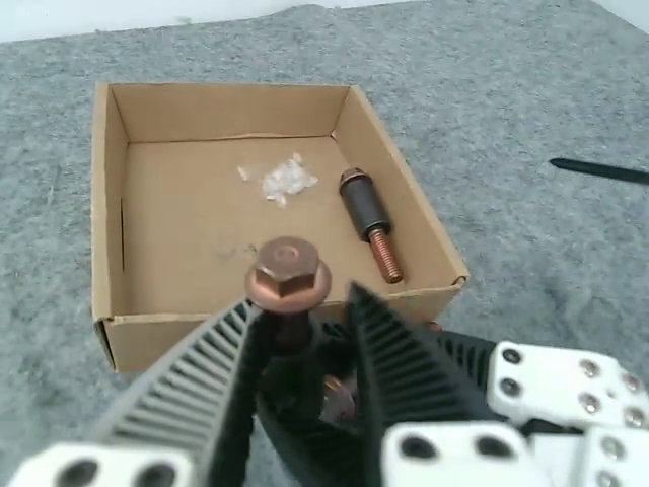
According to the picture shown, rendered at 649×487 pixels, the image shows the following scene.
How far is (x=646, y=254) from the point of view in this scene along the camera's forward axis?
0.278 metres

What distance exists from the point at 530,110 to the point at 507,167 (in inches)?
3.72

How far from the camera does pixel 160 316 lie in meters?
0.160

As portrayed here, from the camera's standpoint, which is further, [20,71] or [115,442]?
[20,71]

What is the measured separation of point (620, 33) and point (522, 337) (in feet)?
1.616

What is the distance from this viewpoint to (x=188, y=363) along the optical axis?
3.73 inches

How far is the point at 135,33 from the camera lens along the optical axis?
0.376 metres

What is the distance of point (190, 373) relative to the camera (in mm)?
92

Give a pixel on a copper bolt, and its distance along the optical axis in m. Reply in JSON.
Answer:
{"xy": [289, 272], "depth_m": 0.101}

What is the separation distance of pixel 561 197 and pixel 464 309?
129mm

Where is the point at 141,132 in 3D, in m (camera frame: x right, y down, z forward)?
(-0.107, -0.067, 0.272)

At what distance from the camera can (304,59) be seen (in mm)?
388

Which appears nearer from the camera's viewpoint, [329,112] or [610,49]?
[329,112]

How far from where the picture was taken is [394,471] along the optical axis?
0.069 meters

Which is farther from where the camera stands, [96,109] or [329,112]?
[329,112]

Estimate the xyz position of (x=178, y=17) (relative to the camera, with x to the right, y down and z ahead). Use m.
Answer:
(-0.123, -0.195, 0.393)

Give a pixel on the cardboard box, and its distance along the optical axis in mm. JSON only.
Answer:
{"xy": [106, 255], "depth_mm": 169}

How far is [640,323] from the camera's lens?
0.243m

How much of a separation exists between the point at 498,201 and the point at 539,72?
0.699 ft
